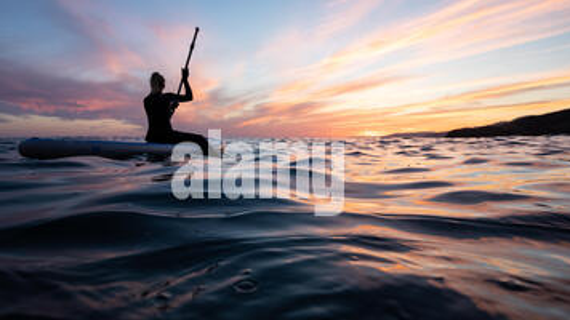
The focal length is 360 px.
I need the actual distance from the seated woman at pixel x=165, y=112 to the paddleboard at pixel x=88, y=149, not the on-screen one. In m, please. Tell me briefly. approx 1.05 metres
In this image, is the seated woman narrower than 1 metre? Return a boolean. true
Could you tell me how long the seated woman is in the real world (m)? Tell me briefly. About 1.23 metres, I think.
what depth is the seated woman at
In m, please. Tell me briefly. Estimated at 4.59 metres.
